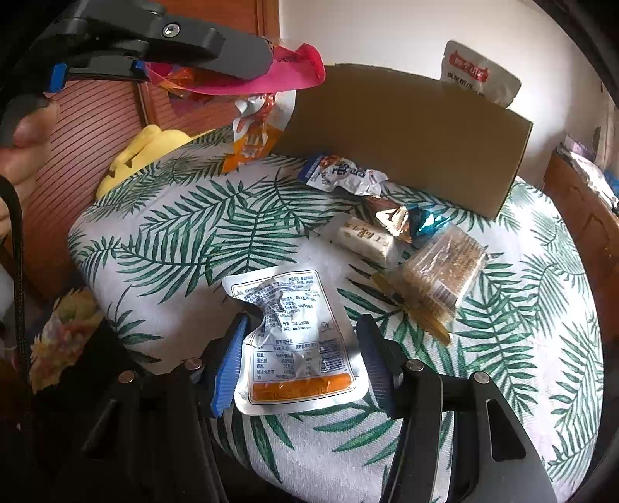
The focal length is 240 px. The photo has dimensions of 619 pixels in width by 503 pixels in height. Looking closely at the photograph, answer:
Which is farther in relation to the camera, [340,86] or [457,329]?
[340,86]

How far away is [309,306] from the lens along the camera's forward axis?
0.12m

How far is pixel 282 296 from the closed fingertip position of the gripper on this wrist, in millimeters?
20

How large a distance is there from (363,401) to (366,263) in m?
0.10

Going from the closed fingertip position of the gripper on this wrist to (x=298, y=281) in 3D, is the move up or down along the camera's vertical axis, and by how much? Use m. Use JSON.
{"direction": "up", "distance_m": 0.023}

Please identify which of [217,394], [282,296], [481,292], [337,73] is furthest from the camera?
[337,73]

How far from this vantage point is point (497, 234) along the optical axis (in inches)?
7.39

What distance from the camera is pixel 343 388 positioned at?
0.10 metres

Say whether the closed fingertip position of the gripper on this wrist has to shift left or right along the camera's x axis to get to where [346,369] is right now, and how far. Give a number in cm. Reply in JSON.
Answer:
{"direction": "right", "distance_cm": 2.0}

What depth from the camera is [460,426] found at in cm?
5.0

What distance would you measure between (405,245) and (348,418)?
12.6cm

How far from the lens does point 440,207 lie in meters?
0.22

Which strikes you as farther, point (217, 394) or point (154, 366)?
point (154, 366)

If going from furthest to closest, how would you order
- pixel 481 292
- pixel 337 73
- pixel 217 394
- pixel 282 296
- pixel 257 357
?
pixel 337 73, pixel 481 292, pixel 282 296, pixel 257 357, pixel 217 394

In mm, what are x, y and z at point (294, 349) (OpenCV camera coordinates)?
(-4, 44, 106)

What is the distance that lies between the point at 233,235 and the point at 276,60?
0.476 ft

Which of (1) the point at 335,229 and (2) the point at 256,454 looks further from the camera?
(1) the point at 335,229

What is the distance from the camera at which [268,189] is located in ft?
0.79

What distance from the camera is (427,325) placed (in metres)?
0.13

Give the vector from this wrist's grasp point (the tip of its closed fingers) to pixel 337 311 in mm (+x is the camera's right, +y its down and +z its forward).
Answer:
(17, -7, -6)

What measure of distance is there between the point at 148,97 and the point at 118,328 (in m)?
0.87

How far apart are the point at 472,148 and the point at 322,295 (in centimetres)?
20.1

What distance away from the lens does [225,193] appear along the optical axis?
239 millimetres

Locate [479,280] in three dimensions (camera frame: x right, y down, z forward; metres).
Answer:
(0.141, 0.019, 0.152)

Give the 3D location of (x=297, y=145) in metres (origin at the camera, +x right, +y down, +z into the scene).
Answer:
(-0.007, -0.140, 0.277)

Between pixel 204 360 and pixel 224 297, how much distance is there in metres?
0.08

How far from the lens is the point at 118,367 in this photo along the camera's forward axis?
0.11 m
